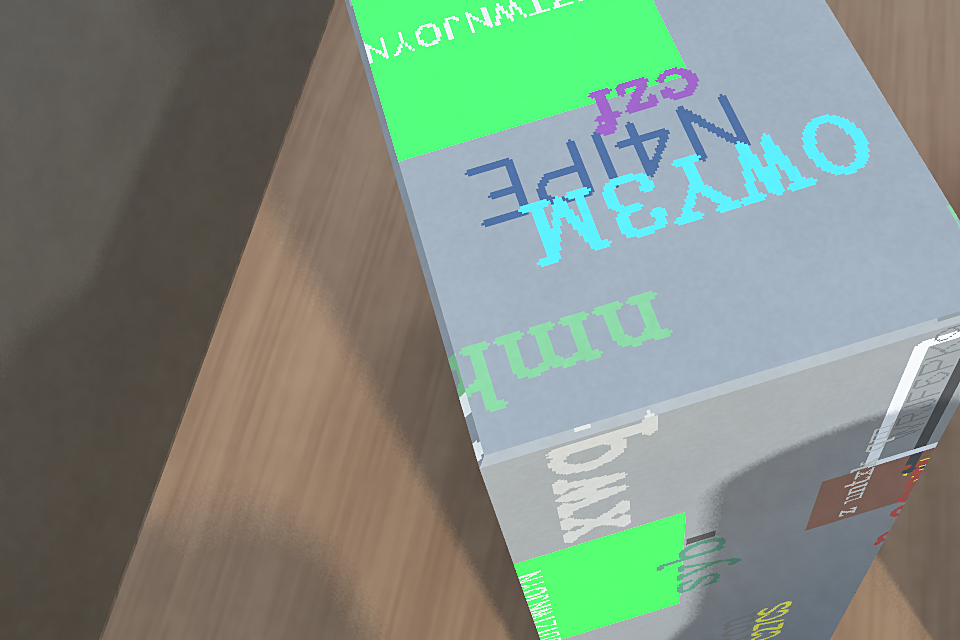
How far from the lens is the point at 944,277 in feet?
0.363

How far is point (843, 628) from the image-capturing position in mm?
318

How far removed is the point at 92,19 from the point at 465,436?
30.0 cm

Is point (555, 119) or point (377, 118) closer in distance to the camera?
point (555, 119)

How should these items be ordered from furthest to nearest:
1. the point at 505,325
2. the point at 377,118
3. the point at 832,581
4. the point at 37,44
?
the point at 37,44 → the point at 377,118 → the point at 832,581 → the point at 505,325

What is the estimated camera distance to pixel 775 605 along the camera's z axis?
0.186 meters

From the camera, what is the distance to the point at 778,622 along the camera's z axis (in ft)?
0.648

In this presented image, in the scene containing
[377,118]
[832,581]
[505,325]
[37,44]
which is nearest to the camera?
[505,325]

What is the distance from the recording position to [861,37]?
0.423 metres

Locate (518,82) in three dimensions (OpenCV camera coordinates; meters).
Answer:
(0.004, -0.028, 0.130)

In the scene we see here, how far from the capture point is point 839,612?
0.204 meters

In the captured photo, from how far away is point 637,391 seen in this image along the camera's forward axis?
109mm

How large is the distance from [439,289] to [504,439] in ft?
0.062

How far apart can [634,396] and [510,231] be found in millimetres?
24

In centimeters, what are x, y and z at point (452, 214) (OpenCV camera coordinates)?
(-0.3, -1.2, 12.2)

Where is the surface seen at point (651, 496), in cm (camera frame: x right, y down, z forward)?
(1.9, 2.0, 12.7)

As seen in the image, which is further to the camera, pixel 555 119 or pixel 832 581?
pixel 832 581

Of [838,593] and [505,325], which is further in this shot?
[838,593]

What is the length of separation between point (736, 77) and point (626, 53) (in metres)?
0.013

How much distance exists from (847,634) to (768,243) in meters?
0.236

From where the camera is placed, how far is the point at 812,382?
112 millimetres

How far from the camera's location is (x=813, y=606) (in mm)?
194

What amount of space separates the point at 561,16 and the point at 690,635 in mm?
108
